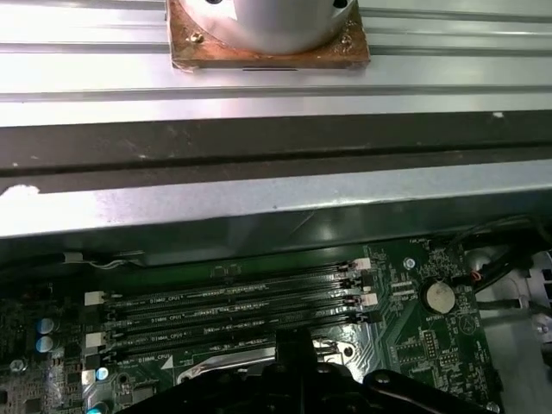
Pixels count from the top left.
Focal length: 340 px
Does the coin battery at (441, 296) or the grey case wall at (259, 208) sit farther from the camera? coin battery
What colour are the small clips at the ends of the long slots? White
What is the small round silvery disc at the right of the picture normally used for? Powering the board's clock and saved settings
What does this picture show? A green computer circuit board with long black memory slots lies below a grey metal edge and a ridged silvery surface, with a dark gripper at the bottom of the view.
